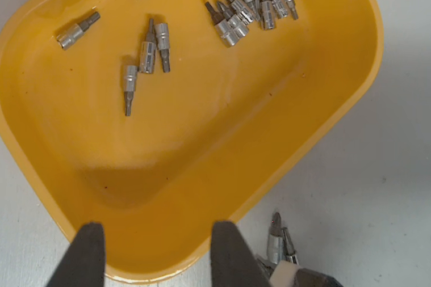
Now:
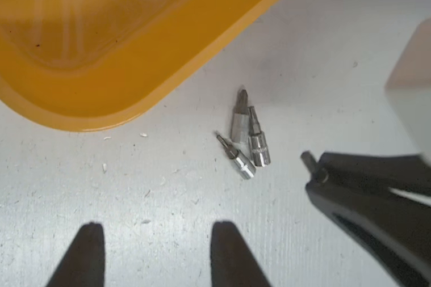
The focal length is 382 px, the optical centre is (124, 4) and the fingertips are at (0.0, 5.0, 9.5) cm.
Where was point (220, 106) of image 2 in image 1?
[260, 232]
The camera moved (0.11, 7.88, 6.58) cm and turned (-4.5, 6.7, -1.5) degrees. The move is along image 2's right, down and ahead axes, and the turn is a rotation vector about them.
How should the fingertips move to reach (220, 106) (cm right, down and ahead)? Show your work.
Same point in image 1: (260, 232)
Lens distortion: small, but non-square pixels can throw off triangulation
Estimated depth ≈ 26.0 cm
Right of the camera ≈ 6.5 cm
Down from the camera ≈ 6.5 cm
From the fingertips = (right, down, depth) − fingertips = (6.5, 6.5, 26.0) − (0.0, 5.0, 9.5) = (6.5, 1.5, 16.5) cm
Would the fingertips close on that exact spot? no
